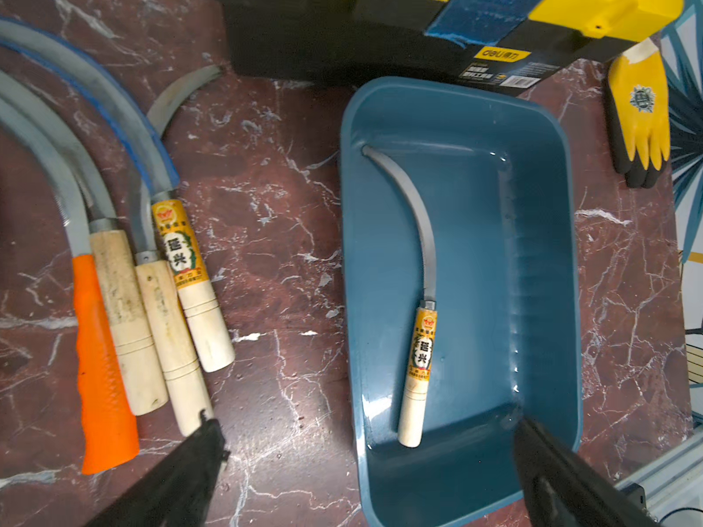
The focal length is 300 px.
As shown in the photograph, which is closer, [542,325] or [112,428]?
[112,428]

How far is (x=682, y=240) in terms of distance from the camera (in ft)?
1.631

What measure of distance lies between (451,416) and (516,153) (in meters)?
0.292

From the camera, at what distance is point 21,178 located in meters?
0.224

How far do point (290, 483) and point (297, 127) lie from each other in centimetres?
31.0

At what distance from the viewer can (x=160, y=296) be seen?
0.230m

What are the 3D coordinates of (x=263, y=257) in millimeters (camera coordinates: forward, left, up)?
(273, 78, 5)

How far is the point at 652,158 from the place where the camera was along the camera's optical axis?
421 mm

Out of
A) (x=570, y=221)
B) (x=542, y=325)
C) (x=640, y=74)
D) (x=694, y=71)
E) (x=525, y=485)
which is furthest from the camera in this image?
(x=694, y=71)

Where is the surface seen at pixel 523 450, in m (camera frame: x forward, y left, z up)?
(0.087, -0.052, -0.053)

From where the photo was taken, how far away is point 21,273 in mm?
223

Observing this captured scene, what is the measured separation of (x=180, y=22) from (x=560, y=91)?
17.98 inches

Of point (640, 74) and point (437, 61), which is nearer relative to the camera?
point (437, 61)

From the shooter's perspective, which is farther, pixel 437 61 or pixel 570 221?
pixel 570 221

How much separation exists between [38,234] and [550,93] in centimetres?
56.0

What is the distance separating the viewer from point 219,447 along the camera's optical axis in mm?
97

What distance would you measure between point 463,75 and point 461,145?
0.065 m

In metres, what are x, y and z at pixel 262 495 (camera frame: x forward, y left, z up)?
(0.270, 0.079, -0.194)

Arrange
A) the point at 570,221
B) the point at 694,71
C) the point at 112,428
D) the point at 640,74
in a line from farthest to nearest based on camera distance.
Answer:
the point at 694,71, the point at 640,74, the point at 570,221, the point at 112,428

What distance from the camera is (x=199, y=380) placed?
24.0 cm

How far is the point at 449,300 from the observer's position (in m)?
0.327

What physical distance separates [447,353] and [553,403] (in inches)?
5.05

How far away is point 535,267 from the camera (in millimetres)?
334
